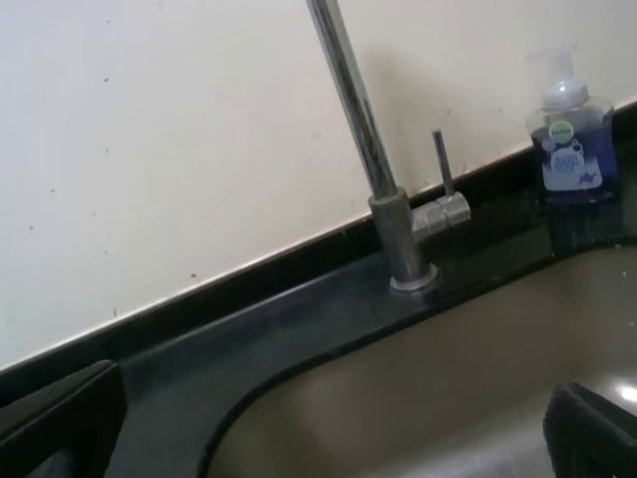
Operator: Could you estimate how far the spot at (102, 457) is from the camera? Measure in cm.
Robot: 9.0 cm
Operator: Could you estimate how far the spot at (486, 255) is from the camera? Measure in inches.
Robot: 14.2 in
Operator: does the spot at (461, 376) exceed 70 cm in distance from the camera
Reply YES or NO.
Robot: NO
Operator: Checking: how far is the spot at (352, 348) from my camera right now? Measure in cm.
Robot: 33.2 cm
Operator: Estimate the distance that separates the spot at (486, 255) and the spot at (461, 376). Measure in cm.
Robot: 10.3 cm
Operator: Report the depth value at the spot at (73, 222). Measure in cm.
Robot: 41.8 cm
